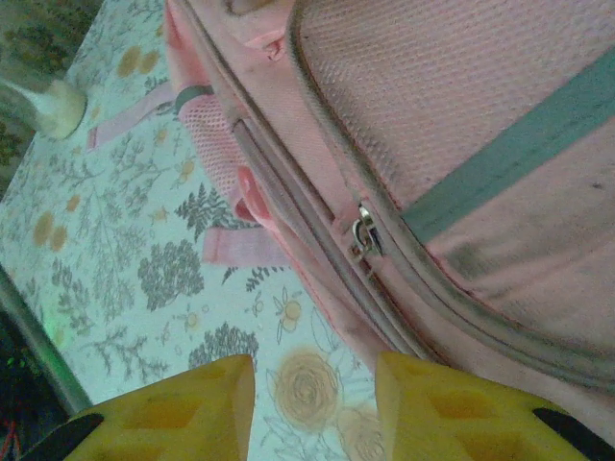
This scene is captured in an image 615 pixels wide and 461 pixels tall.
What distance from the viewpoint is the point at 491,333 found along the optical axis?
9.4 cm

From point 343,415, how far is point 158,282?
0.561ft

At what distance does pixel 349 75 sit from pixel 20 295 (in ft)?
1.435

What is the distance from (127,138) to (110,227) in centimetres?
9.0

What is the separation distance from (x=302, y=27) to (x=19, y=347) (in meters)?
0.405

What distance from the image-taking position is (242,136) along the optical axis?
16.1 centimetres

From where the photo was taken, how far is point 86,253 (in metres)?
0.344

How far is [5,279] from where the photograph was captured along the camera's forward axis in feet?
1.367

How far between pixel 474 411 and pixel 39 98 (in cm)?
49.5

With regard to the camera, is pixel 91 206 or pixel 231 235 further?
pixel 91 206

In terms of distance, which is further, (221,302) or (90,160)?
(90,160)

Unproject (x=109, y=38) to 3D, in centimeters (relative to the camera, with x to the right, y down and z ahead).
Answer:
(-24.2, -23.0, 44.6)

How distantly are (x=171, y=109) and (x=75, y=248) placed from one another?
0.531 ft

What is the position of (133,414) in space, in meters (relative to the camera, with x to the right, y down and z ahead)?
(-0.031, 0.032, 0.064)

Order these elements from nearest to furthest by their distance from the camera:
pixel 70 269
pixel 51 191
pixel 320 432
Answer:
1. pixel 320 432
2. pixel 70 269
3. pixel 51 191

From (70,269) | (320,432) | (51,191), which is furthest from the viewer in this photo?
(51,191)

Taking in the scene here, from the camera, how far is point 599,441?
5.5 centimetres

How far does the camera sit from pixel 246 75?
165mm

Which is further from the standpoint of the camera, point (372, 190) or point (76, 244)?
point (76, 244)

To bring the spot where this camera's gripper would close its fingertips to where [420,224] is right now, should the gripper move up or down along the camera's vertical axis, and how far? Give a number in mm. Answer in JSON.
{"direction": "up", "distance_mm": 37}

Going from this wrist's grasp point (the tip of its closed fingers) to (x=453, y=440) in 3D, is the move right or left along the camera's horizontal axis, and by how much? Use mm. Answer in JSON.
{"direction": "right", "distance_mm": 20}

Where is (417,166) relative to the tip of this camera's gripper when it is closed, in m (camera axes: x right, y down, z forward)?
(0.026, -0.052, 0.003)

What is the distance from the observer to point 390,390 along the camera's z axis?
0.259 feet

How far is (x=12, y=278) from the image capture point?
1.339 ft

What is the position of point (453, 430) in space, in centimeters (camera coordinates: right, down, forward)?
(2.2, 3.2, 5.8)

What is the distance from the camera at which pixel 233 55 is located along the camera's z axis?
172 mm

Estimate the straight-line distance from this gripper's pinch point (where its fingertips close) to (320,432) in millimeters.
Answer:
116
